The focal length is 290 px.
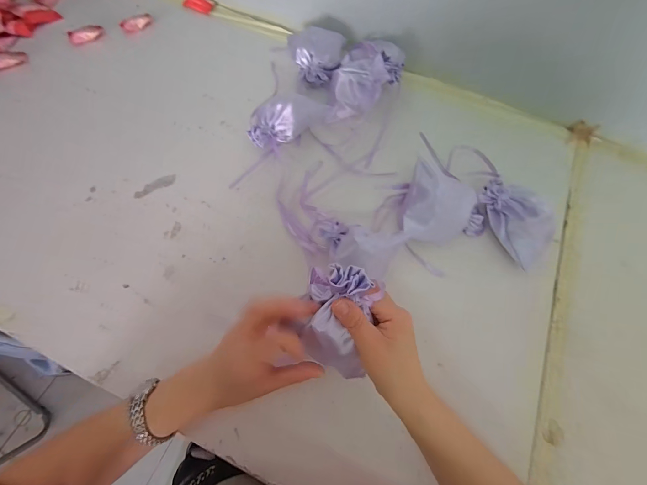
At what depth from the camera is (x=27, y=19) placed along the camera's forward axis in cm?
57.5

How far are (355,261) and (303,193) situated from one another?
0.159m

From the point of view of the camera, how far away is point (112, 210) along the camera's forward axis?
0.442m

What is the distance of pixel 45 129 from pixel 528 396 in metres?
0.840

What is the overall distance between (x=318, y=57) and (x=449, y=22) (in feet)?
1.243

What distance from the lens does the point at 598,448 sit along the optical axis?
37.3 centimetres

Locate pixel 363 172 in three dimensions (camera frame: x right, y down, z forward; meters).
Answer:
(0.067, -0.117, 0.491)

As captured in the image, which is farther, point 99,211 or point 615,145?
point 615,145

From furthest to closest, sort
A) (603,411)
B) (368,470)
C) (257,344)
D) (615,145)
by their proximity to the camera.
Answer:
(615,145), (603,411), (368,470), (257,344)

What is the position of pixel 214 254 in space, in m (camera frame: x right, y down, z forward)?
(-0.156, 0.017, 0.421)

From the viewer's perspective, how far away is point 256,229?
1.450ft

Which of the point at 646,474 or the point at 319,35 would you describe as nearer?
the point at 646,474

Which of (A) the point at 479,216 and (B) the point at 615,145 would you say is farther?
(B) the point at 615,145

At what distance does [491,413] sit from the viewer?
0.345m

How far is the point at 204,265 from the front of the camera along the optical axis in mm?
413

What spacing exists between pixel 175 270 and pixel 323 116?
1.143 feet

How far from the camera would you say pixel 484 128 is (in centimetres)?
58.9

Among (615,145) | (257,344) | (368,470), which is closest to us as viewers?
(257,344)

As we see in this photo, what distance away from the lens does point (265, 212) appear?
0.451 m

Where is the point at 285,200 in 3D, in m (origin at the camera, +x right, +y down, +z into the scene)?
(-0.059, -0.065, 0.456)

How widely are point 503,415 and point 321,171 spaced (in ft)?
1.349

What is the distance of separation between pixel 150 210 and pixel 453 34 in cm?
74.5

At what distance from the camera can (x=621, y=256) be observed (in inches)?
18.96
